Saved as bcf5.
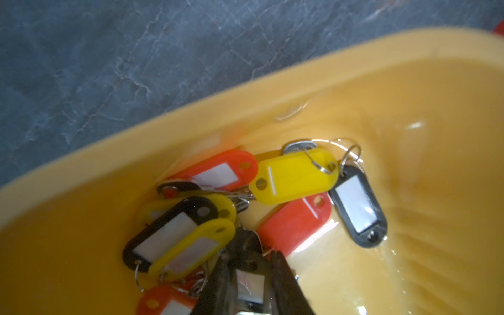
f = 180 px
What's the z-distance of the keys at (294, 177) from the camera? Around 9.2 centimetres
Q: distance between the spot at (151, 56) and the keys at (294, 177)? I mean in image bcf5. Around 9.5 centimetres
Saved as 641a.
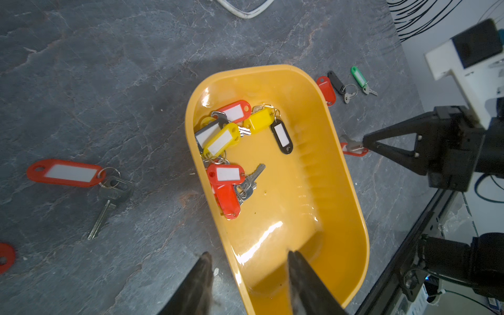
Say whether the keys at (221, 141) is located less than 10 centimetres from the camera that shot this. No
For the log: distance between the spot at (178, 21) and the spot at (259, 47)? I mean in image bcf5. Around 4.4 centimetres
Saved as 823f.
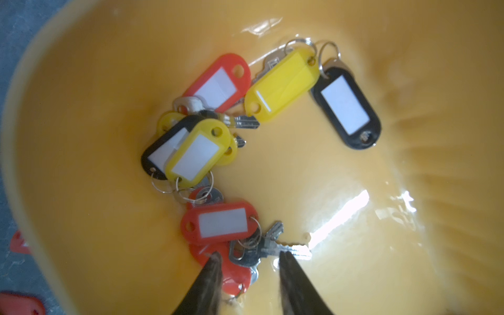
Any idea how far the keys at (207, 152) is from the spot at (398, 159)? Around 11.3 centimetres
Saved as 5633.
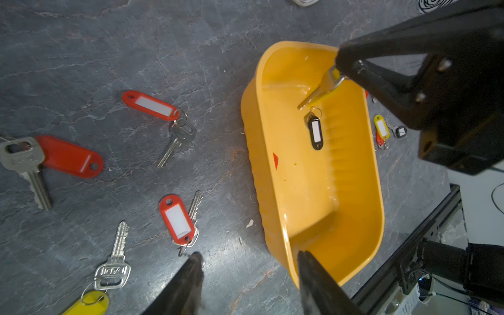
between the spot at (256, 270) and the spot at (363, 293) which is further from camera The spot at (363, 293)
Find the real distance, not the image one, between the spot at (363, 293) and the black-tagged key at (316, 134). Around 27.6 centimetres
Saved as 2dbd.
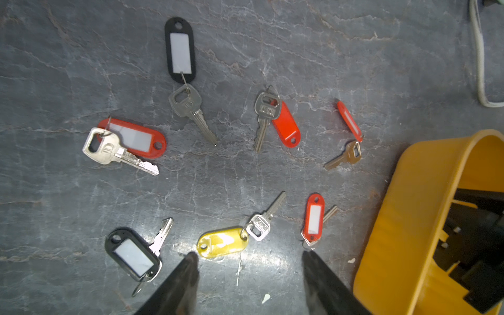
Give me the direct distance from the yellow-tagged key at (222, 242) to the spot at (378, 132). Around 21.8 centimetres
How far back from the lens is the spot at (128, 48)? Around 13.7 centimetres
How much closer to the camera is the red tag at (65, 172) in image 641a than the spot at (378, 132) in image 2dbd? 7.2 centimetres
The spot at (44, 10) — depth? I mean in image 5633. Around 14.3 centimetres
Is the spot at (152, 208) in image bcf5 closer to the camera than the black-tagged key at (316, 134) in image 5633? Yes
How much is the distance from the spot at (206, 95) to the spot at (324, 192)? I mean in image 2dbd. Around 15.7 centimetres
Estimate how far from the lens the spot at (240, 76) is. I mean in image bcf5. Around 9.6 centimetres
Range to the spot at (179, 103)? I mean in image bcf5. Around 9.5 centimetres
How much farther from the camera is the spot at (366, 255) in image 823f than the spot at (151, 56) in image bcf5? 2.1 centimetres
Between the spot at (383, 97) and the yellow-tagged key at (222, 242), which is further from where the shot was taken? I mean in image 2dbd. The spot at (383, 97)
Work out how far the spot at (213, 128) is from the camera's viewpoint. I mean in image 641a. Around 19.4 centimetres
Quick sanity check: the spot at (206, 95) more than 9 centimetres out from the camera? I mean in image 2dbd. Yes
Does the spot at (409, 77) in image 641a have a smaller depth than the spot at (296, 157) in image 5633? No
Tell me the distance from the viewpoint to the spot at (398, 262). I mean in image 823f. Around 11.2 centimetres
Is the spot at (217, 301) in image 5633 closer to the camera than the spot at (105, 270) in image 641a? No
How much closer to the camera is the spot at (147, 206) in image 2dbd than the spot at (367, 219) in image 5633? 9.9 centimetres
